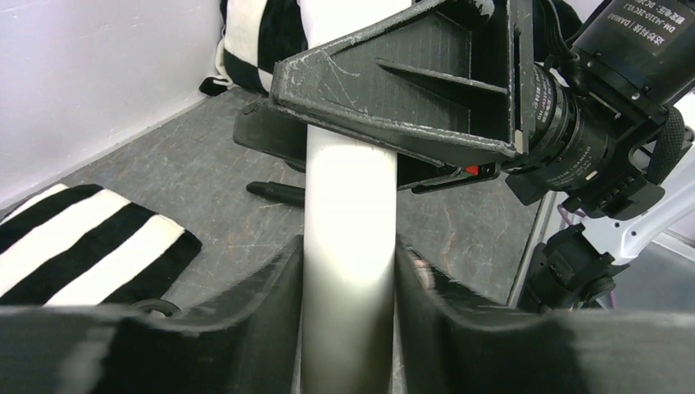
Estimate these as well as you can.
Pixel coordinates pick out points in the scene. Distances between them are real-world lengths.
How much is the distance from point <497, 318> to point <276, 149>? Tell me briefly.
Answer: It comes to 3.8 inches.
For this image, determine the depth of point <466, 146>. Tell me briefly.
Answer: Around 4.6 inches.
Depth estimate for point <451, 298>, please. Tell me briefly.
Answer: Its depth is about 3.2 inches.
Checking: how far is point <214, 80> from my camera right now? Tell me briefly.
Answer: 30.8 inches.
